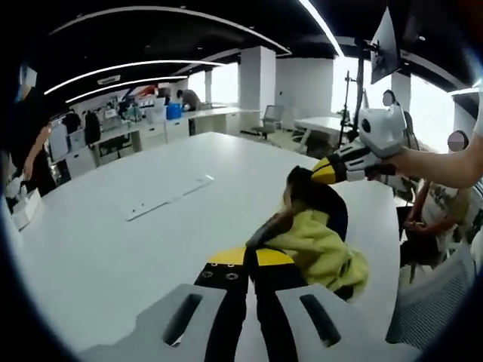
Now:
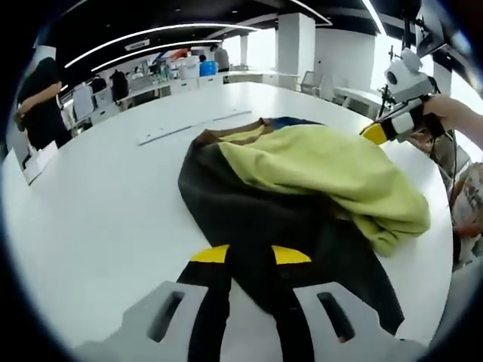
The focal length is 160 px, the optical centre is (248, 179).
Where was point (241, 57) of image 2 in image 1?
[206, 93]
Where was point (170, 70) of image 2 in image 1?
[138, 108]
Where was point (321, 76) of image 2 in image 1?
[282, 110]
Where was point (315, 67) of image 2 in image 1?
[276, 99]
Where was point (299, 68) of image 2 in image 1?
[261, 102]
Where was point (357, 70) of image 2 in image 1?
[317, 97]
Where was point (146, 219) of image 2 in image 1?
[156, 287]
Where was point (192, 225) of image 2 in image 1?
hidden
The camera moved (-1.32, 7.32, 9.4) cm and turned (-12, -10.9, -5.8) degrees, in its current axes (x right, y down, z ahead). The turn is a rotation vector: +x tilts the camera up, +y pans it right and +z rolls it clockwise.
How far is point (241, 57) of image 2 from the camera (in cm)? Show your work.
Same point in image 1: (206, 93)
Lens distortion: too large to triangulate
Depth by eye ≈ 461.7 cm
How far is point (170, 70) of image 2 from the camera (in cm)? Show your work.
Same point in image 1: (138, 108)
Lens distortion: too large to triangulate
Depth by eye ≈ 387.2 cm
